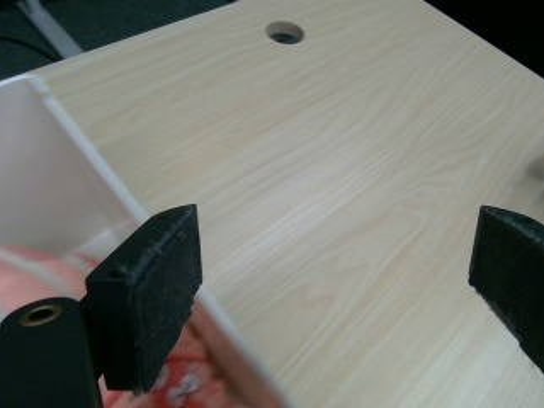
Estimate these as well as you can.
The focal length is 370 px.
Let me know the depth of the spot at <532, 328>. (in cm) Roughly 7.2 cm
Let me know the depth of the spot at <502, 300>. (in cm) Roughly 8.2 cm
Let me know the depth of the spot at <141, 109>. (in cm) Roughly 37.8 cm
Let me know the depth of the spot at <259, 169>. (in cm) Roughly 35.3 cm
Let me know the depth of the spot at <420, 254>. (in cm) Roughly 31.9 cm
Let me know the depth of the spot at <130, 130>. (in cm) Roughly 36.3 cm
